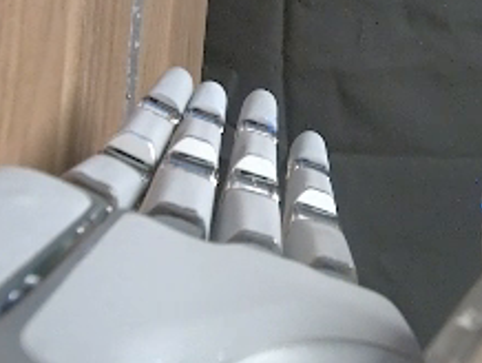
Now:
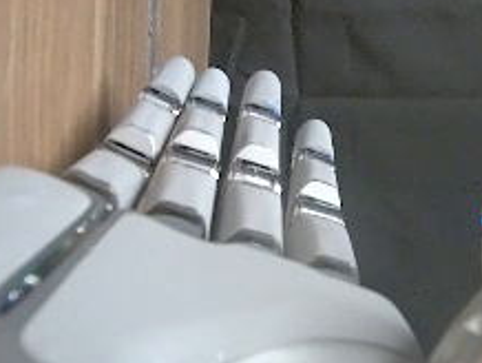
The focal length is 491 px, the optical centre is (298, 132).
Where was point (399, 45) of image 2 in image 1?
[388, 103]
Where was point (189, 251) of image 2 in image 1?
on the gripper
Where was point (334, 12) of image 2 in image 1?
[325, 68]
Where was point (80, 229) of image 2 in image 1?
on the gripper
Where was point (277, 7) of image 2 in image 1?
[269, 62]
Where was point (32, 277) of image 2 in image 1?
on the gripper
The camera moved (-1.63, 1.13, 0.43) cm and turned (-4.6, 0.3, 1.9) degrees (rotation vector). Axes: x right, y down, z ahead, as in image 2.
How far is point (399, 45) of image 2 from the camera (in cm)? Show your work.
Same point in image 1: (388, 103)
Lens distortion: small, but non-square pixels can throw off triangulation
Estimated depth ≈ 57.3 cm
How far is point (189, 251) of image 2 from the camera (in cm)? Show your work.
Same point in image 1: it moves with the camera, so can't triangulate
Estimated depth ≈ 6.9 cm
